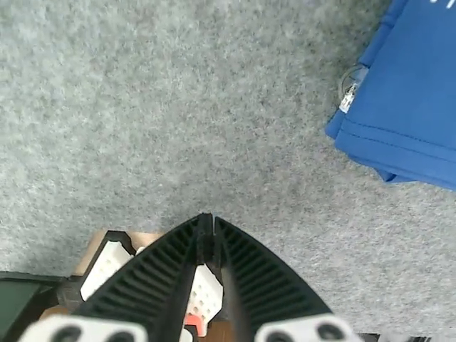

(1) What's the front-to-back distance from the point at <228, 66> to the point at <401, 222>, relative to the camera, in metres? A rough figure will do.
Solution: About 0.04m.
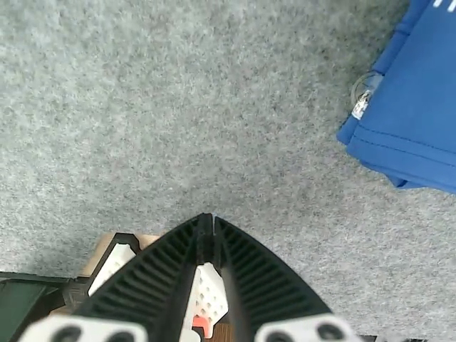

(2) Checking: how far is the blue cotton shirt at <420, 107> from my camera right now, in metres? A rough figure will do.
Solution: About 0.16m.
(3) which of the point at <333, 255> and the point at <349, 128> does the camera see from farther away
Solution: The point at <333, 255>.
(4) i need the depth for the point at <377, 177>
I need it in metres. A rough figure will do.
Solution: About 0.20m.
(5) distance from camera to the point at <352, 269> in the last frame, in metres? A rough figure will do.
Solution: About 0.24m.
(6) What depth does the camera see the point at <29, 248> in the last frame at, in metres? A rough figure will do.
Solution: About 0.25m.
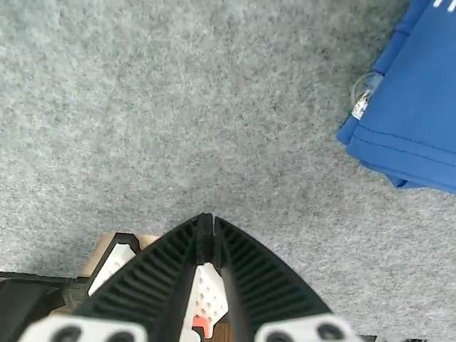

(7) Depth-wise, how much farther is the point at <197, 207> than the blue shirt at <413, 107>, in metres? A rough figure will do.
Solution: About 0.07m.
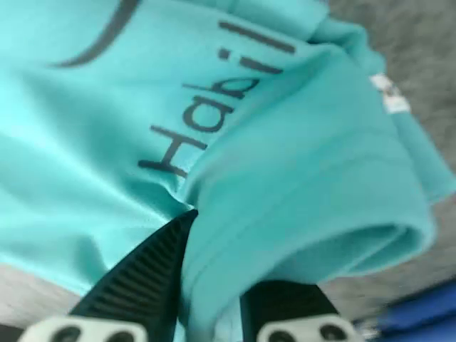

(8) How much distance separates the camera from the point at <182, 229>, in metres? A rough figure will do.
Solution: About 0.12m.
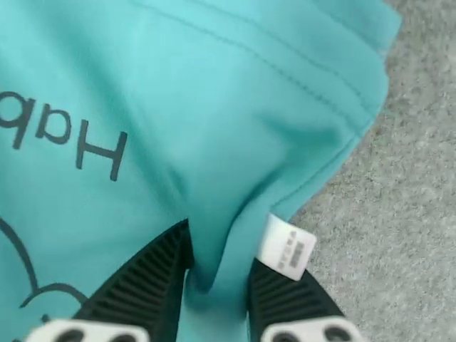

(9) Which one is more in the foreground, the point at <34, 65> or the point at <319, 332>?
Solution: The point at <319, 332>.
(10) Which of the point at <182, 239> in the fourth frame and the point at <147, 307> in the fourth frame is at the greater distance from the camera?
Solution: The point at <182, 239> in the fourth frame.
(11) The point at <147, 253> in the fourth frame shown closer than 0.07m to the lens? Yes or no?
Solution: No.
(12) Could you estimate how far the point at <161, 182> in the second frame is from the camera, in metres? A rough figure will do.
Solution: About 0.21m.
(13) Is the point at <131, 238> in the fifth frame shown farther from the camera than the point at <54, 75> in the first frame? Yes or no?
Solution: No.
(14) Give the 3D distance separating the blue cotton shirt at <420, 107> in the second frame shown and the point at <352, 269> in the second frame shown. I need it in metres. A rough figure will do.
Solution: About 0.14m.
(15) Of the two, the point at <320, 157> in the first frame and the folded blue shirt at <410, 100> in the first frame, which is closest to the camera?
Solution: The folded blue shirt at <410, 100> in the first frame.
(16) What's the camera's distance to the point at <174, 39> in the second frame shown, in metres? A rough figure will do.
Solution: About 0.17m.
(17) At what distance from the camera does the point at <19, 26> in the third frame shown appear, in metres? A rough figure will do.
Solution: About 0.17m.
